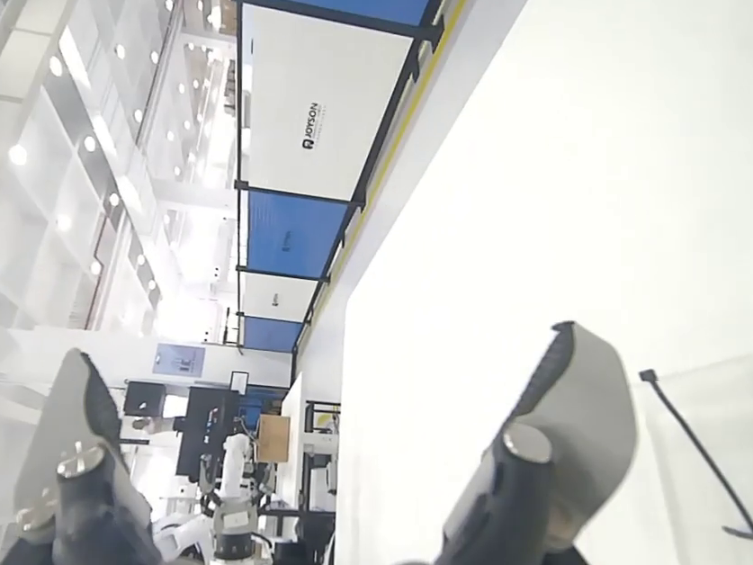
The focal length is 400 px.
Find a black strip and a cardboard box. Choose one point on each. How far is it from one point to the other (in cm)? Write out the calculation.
Black strip: pixel (414, 31), depth: about 216.8 cm
Cardboard box: pixel (273, 426), depth: about 203.9 cm
Offset across the image: about 224.1 cm
Depth offset = 216.8 - 203.9 = 12.9 cm
Straight-line distance = sqrt(offset across the image^2 + depth offset^2) = sqrt(224.1^2 + 12.9^2) = 224.5 cm
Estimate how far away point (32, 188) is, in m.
3.627
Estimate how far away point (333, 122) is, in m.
2.677
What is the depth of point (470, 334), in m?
0.398
